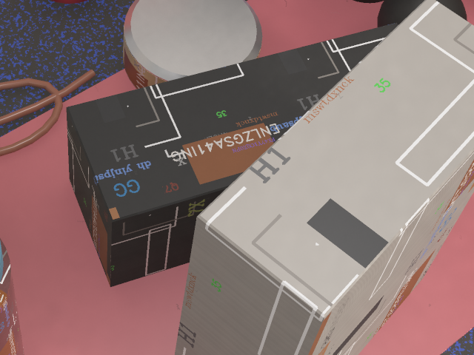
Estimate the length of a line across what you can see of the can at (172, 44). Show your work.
Real size ≈ 8.3 cm
Edge pixels: (123, 44), (261, 44)
Size in the image = 261 - 123 = 138 px
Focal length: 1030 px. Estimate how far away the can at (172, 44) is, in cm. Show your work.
Distance from the camera = focal length · real size / size in the image = 1030 · 8.3 / 138 = 61.9 cm
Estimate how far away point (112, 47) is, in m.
0.66
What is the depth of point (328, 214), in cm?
38.1
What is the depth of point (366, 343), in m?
0.56
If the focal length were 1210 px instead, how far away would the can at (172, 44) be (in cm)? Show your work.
Distance from the camera = focal length · real size / size in the image = 1210 · 8.3 / 138 = 72.8 cm
